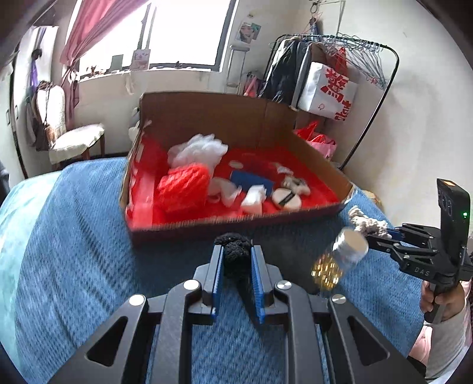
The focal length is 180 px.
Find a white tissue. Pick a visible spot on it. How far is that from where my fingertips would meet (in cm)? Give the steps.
Where the fingertips would meet: at (236, 252), depth: about 13.1 cm
White tissue: at (252, 204), depth: about 25.9 cm
Forward = object depth - fingertip depth = 25.9 - 13.1 = 12.8 cm
Right of the fingertips: about 2.1 cm
Down from the fingertips: about -3.6 cm
Distance = sqrt(forward^2 + right^2 + down^2) = sqrt(12.8^2 + 2.1^2 + (-3.6)^2) = 13.5 cm
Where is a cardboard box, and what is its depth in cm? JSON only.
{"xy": [171, 118], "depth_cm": 33.5}
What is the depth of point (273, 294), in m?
0.08
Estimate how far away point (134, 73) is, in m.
1.15
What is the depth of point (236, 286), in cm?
18.5
